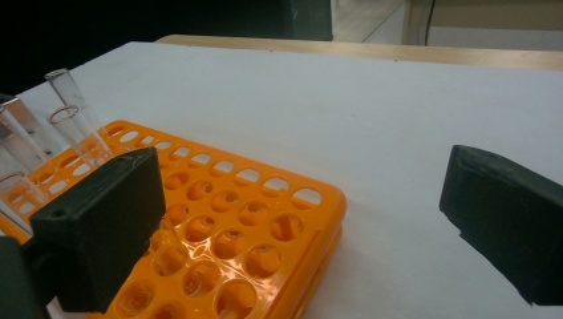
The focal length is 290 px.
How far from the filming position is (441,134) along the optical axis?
26.0 centimetres

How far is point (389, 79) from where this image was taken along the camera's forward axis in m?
0.35

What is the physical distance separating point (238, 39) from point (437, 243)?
0.57 m

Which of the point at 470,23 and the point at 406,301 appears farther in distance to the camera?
the point at 470,23

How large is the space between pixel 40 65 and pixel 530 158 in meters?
1.13

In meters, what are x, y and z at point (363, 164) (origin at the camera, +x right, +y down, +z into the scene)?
(0.071, 0.004, 0.250)

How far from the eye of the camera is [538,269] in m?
0.06

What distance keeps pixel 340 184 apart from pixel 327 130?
0.246 feet

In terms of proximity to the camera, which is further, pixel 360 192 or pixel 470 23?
pixel 470 23

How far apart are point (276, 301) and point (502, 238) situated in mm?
92

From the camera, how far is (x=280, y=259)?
0.14m

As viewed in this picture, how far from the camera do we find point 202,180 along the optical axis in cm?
19.6

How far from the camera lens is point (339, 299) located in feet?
0.56

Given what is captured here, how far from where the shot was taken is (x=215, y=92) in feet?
1.33

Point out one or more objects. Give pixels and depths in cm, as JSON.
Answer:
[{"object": "orange rack", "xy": [219, 219], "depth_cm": 16.7}]

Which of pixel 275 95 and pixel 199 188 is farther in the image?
pixel 275 95

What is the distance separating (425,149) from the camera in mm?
249

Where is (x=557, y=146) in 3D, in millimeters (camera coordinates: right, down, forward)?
(218, -10, 226)
